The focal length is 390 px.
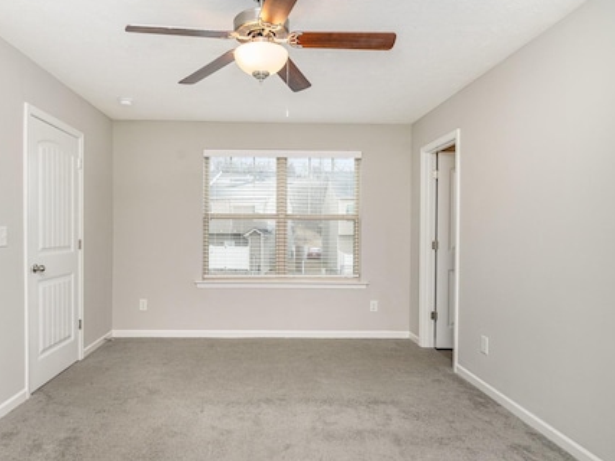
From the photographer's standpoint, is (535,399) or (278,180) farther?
(278,180)

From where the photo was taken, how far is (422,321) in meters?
4.23

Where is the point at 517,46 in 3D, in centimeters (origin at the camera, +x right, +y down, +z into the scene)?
(135, -119, 273)

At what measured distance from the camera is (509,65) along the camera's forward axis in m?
2.86

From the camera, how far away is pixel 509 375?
111 inches

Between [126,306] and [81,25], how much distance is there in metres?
2.93

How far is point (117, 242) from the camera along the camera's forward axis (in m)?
4.14

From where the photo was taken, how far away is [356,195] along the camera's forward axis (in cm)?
458

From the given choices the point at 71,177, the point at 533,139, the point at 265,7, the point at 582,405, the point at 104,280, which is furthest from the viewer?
the point at 104,280

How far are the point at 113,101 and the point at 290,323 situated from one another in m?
2.94

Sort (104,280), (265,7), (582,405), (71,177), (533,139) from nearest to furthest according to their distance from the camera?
(265,7), (582,405), (533,139), (71,177), (104,280)

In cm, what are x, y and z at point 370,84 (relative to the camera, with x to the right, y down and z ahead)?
(50, -120, 330)

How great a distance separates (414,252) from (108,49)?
3.49 m

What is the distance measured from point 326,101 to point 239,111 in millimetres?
896

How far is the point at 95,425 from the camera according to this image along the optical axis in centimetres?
224

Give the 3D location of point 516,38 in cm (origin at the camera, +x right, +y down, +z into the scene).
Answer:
(128, -119, 261)

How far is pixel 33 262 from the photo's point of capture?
2.63 meters

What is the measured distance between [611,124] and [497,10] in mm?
839

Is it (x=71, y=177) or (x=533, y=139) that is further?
(x=71, y=177)

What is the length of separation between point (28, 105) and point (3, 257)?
109 centimetres

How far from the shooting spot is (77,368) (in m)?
3.18

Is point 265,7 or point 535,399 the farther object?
point 535,399

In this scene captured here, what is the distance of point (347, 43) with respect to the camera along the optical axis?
1.99m
